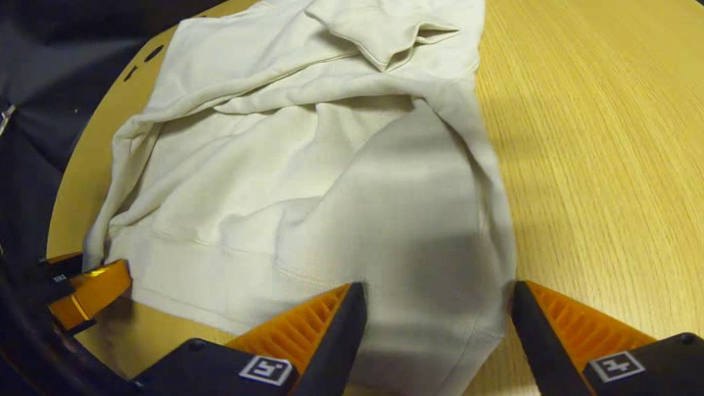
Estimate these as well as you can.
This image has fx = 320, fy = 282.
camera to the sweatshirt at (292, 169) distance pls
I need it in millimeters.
approximately 196mm
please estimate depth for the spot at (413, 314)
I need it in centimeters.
approximately 13.8cm
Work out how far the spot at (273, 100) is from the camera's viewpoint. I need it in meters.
approximately 0.218m
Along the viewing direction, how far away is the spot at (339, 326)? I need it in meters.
approximately 0.115m
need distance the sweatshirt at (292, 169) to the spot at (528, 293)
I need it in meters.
approximately 0.153m
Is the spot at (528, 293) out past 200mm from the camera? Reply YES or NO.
NO
